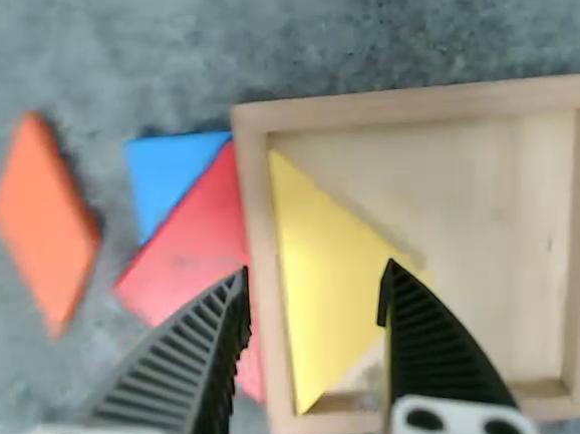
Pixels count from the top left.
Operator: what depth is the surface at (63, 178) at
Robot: 18.9 cm.
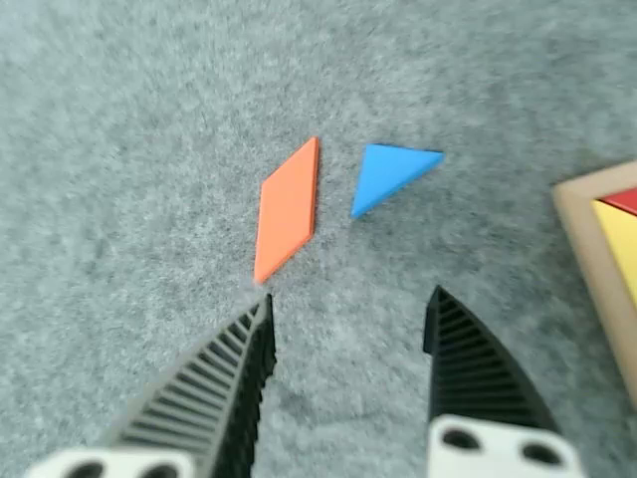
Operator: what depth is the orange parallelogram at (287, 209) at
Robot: 21.2 cm.
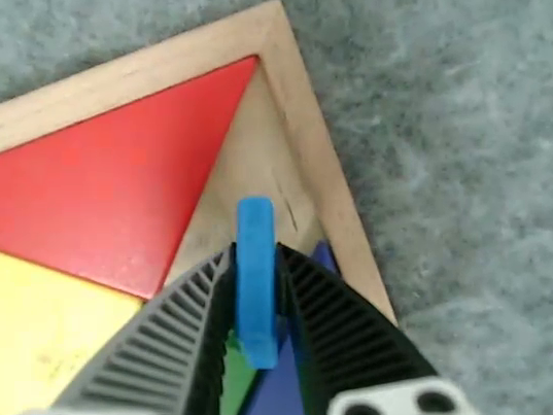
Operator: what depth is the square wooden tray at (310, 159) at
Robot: 10.5 cm.
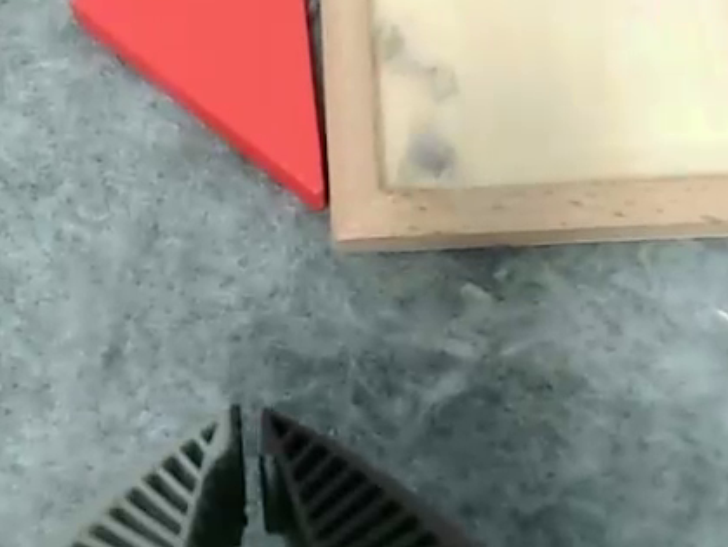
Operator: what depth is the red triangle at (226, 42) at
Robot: 15.0 cm.
